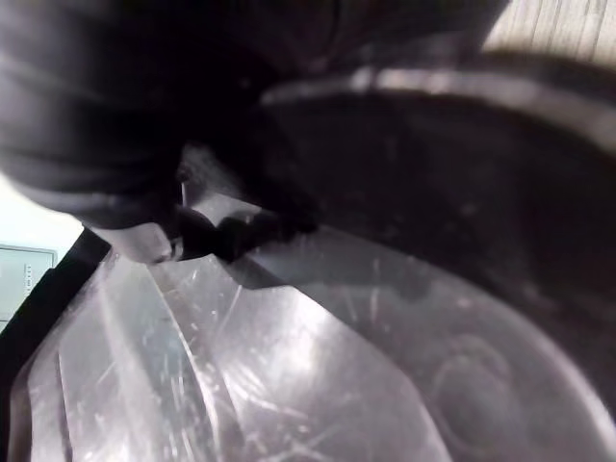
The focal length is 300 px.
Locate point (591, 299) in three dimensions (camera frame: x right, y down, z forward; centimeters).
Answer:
(4.4, 0.8, 4.4)

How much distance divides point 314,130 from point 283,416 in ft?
0.226

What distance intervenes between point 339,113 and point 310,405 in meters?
0.066

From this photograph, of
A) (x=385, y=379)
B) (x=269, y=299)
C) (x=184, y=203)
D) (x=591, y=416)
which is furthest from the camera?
(x=184, y=203)

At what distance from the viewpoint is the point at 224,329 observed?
0.330 ft

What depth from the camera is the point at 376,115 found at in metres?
0.062

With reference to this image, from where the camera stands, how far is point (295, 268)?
0.083m

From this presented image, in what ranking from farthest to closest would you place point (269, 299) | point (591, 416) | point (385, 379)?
point (269, 299) > point (385, 379) > point (591, 416)

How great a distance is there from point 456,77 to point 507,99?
0.010 meters

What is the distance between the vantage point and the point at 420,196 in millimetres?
60

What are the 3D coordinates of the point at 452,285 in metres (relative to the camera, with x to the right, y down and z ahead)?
(0.032, 0.008, 0.061)

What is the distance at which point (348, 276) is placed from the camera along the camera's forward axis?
74 millimetres

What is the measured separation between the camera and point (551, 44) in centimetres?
5.5

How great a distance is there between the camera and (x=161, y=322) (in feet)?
0.429

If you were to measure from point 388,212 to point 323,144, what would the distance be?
0.020m

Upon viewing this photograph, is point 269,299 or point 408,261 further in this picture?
point 269,299

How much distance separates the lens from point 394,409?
6.2 centimetres

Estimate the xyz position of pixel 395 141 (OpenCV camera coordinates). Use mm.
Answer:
(20, -21, 62)

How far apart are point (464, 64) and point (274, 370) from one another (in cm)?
8.2

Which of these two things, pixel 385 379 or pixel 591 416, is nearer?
pixel 591 416

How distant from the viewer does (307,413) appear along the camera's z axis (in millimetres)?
72

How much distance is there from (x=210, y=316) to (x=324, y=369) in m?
0.050

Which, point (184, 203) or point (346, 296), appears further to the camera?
point (184, 203)
